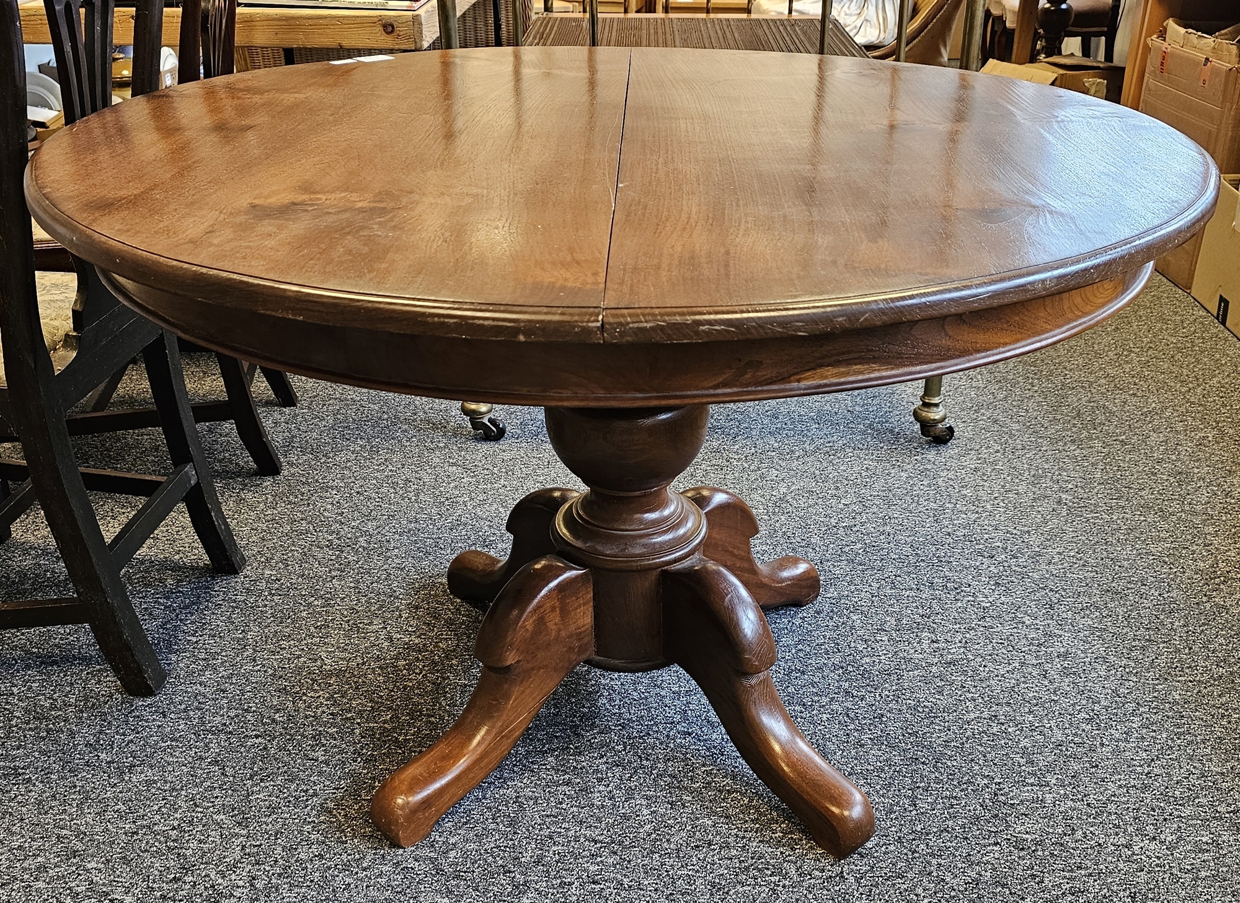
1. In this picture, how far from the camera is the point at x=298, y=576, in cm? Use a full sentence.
The point at x=298, y=576 has a depth from the camera of 246 centimetres.
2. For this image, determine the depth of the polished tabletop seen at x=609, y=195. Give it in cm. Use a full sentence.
Measured from the camera, the polished tabletop seen at x=609, y=195 is 167 centimetres away.
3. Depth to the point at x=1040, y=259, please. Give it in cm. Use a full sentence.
The camera is separated from the point at x=1040, y=259 by 150 centimetres.
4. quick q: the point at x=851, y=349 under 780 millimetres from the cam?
No
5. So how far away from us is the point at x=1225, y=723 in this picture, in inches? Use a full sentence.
From the viewpoint of this photo, the point at x=1225, y=723 is 84 inches away.
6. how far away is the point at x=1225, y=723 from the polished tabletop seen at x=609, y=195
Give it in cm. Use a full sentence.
Going straight from the polished tabletop seen at x=609, y=195 to the point at x=1225, y=723 covers 109 centimetres.
